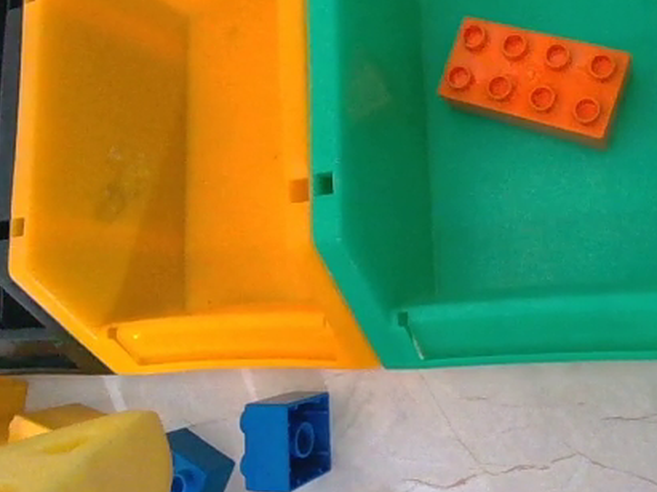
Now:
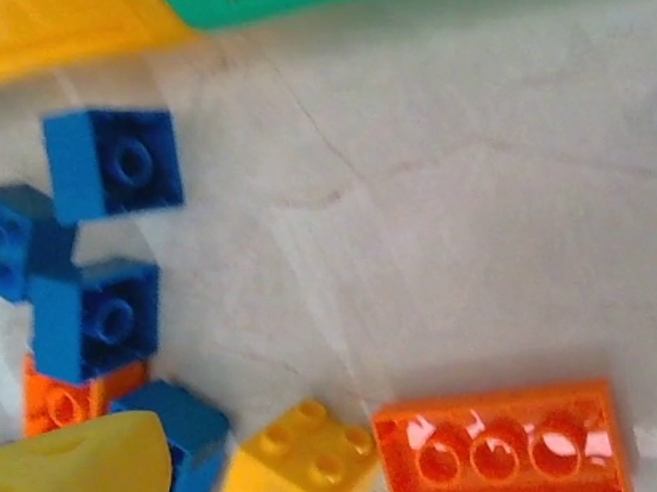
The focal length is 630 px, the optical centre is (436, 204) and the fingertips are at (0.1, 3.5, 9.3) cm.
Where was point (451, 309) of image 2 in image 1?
out of view
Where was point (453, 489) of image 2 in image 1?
out of view
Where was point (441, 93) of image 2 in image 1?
[553, 416]
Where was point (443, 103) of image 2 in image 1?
[554, 423]
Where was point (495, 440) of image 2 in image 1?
out of view
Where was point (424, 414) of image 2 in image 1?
out of view
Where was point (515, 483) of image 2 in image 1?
out of view
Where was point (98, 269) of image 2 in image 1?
out of view
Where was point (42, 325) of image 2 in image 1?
out of view
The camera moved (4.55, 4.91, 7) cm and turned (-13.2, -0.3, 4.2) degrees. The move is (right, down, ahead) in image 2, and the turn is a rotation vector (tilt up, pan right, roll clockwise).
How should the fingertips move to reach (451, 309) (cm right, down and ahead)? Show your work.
Same point in image 1: out of view, so can't triangulate
Depth by eye ≈ 17.3 cm
Right of the camera = (x − centre x) × depth / focal length = (451 − 436) × 17.3 / 630 = 0.4 cm
Down from the camera = (y − centre y) × depth / focal length = (309 − 204) × 17.3 / 630 = 2.9 cm
From the fingertips = (right, down, depth) − fingertips = (0.4, 2.9, 17.3) − (0.1, 3.5, 9.3) = (0.3, -0.6, 8.0) cm
Between the fingers? no
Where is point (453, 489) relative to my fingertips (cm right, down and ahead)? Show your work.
Same point in image 1: out of view, so can't triangulate
Depth by eye ≈ 17.0 cm
Right of the camera = (x − centre x) × depth / focal length = (453 − 436) × 17.0 / 630 = 0.5 cm
Down from the camera = (y − centre y) × depth / focal length = (489 − 204) × 17.0 / 630 = 7.7 cm
From the fingertips = (right, down, depth) − fingertips = (0.5, 7.7, 17.0) − (0.1, 3.5, 9.3) = (0.4, 4.2, 7.7) cm
Between the fingers? no
